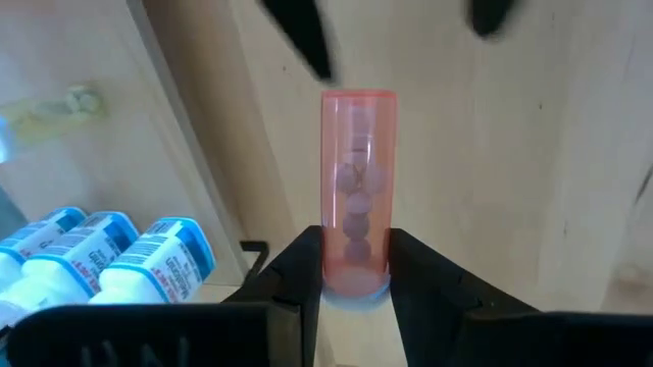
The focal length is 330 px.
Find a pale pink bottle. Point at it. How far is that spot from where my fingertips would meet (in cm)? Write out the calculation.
Where the fingertips would meet: at (359, 243), depth ~ 11.0 cm
Pale pink bottle: at (359, 111), depth ~ 9.5 cm
Forward = object depth - fingertip depth = 9.5 - 11.0 = -1.5 cm
Right of the fingertips ~ -0.1 cm
Down from the fingertips ~ -4.1 cm
Total distance = sqrt(forward**2 + right**2 + down**2) = sqrt((-1.5)**2 + (-0.1)**2 + (-4.1)**2) = 4.4 cm
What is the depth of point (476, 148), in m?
0.213
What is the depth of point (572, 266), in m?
0.238
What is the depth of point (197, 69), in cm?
23.4
